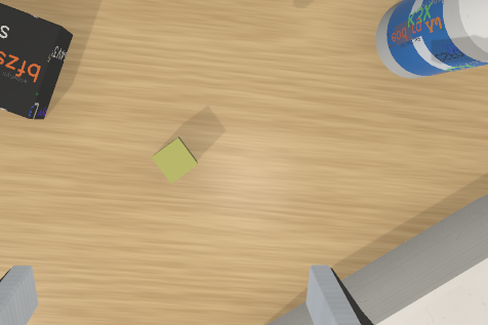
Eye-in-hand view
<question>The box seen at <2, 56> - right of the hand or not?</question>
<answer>no</answer>
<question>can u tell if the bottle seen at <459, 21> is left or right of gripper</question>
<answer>right</answer>
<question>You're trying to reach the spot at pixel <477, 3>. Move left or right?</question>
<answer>right</answer>
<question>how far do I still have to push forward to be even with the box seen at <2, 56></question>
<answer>0.133 metres</answer>
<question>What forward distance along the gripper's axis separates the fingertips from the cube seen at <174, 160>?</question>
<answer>0.122 metres</answer>
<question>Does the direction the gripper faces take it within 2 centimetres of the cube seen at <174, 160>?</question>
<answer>yes</answer>
